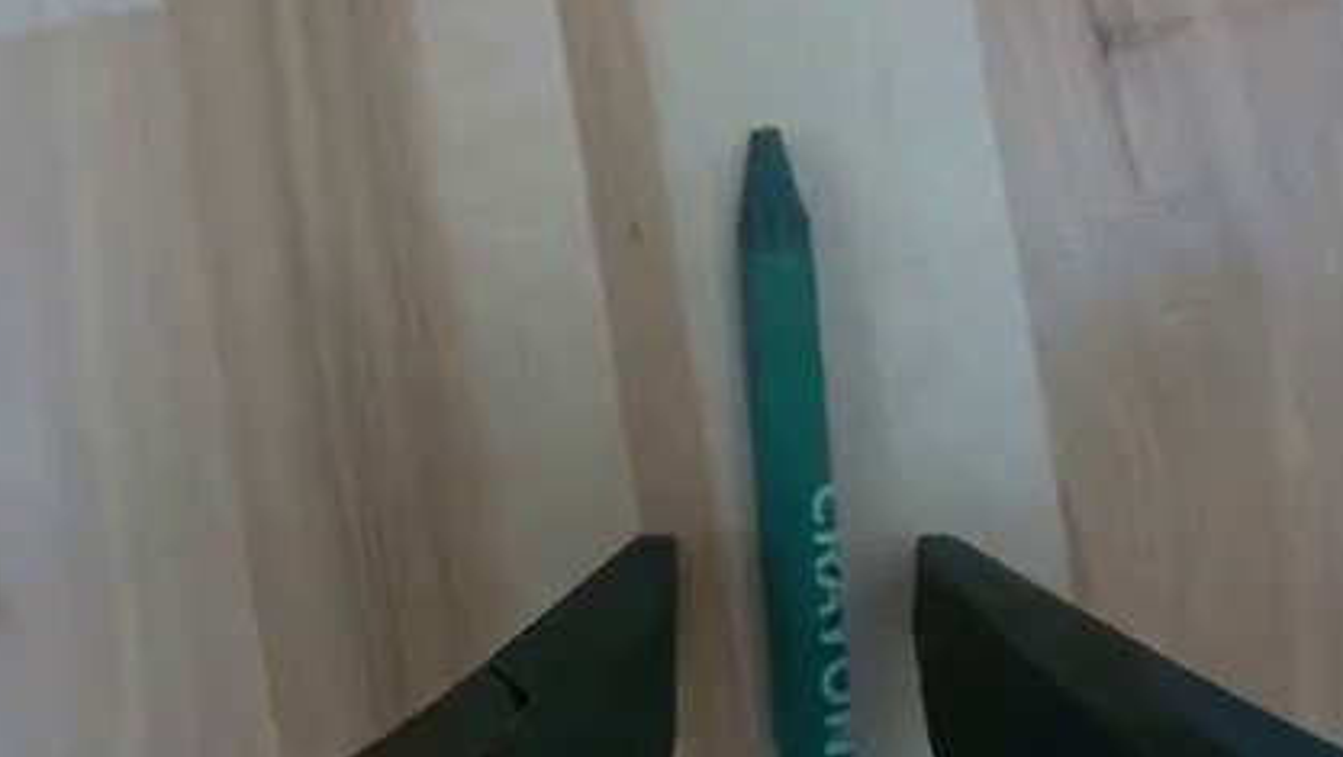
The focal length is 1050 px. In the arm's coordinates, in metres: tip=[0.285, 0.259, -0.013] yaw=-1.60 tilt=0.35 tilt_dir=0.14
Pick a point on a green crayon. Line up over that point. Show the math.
Green crayon: at (800, 552)
Going straight down, the gripper lands at: (803, 574)
Error right in the picture ≈ 0.000 m
Error up in the picture ≈ 0.003 m
Picture right, in the arm's axes = (cos(yaw), sin(yaw)) = (cos(-1.60), sin(-1.60)) = (-0.029, -1.000)
Picture up, in the arm's axes = (-sin(yaw), cos(yaw)) = (1.000, -0.029)
Move = error right × picture right + error up × picture up = 0.000 × (-0.029, -1.000) + 0.003 × (1.000, -0.029) = (0.003, 0.000) m
New position = tip + move = (0.285, 0.259) + (0.003, 0.000) = (0.288, 0.259) m
Length of the move = √(0.003² + 0.000²) = 0.003 m
Lined up to begin with (within 0.02 m)? 0.003 < 0.02, so yes
